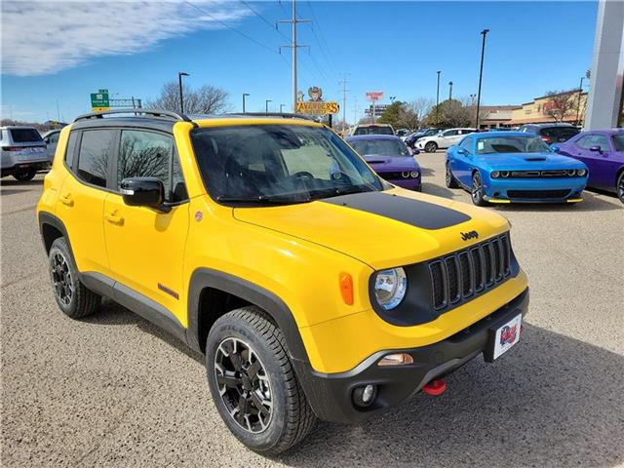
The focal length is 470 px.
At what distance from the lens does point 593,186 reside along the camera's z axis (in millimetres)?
10547

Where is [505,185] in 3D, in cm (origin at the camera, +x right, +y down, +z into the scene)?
(364, -91, 881)

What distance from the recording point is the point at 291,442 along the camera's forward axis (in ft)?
8.00

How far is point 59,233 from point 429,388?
4.04m

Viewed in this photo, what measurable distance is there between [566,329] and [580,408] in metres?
1.27

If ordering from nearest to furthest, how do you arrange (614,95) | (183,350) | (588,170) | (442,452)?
(442,452) < (183,350) < (588,170) < (614,95)

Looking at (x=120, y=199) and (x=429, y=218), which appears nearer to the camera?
(x=429, y=218)

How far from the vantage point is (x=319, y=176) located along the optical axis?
11.2 feet

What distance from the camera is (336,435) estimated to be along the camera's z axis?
109 inches

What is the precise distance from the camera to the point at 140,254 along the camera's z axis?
3252mm

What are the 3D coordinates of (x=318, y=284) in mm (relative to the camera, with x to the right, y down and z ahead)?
(29, 231, 2152)

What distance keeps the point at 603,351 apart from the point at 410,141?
35090 millimetres

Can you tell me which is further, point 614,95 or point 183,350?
point 614,95

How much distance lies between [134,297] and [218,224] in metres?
1.20

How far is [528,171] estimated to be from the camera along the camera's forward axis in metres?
8.73

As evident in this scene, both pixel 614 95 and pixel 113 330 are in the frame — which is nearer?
pixel 113 330

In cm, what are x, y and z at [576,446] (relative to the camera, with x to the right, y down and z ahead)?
(149, 119, 264)

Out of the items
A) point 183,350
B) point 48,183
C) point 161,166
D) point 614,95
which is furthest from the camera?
point 614,95

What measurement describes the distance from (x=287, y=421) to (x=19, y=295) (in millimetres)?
4287

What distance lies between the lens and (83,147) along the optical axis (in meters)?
4.18

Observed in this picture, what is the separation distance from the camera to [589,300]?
4727mm

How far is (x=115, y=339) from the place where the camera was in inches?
161

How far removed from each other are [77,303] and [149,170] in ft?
5.97
